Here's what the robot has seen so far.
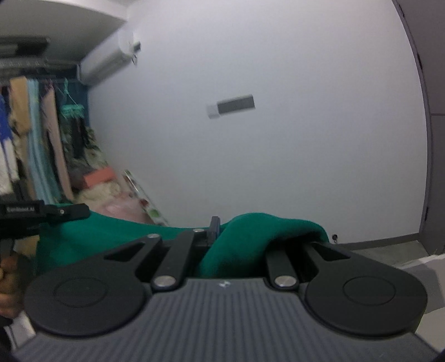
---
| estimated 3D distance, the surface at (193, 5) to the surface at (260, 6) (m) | 0.6 |
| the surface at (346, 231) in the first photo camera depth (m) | 1.3 |
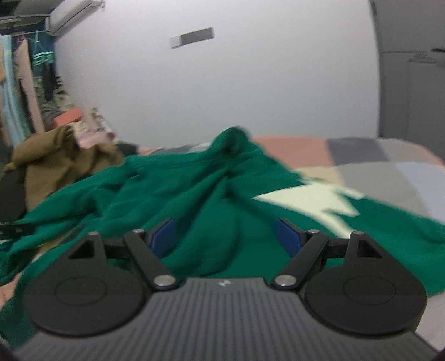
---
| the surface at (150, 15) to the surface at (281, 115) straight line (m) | 1.4 |
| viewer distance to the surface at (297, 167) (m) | 0.4 |
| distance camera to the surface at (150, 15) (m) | 1.3 |
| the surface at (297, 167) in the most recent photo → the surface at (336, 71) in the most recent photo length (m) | 1.3 |
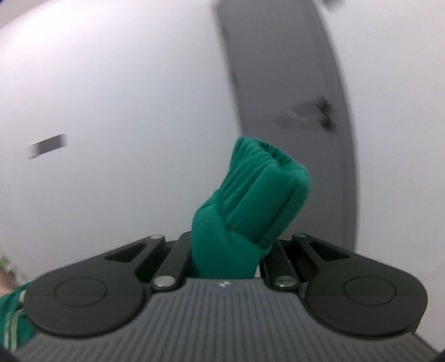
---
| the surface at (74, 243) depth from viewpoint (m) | 1.2 |
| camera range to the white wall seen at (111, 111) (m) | 1.2 |
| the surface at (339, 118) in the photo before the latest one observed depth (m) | 1.4 |
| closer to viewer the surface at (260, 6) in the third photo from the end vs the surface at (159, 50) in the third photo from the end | surface at (260, 6) in the third photo from the end |
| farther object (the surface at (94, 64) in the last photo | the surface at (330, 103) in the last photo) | surface at (94, 64) in the last photo |
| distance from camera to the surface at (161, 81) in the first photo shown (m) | 1.5 |
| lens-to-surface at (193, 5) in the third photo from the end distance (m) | 1.3 |
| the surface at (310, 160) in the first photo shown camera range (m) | 1.3 |
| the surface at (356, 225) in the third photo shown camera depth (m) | 0.6 |
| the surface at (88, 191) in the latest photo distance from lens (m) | 1.2 |
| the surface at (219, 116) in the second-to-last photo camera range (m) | 1.6 |
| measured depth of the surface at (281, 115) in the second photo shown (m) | 1.5 |
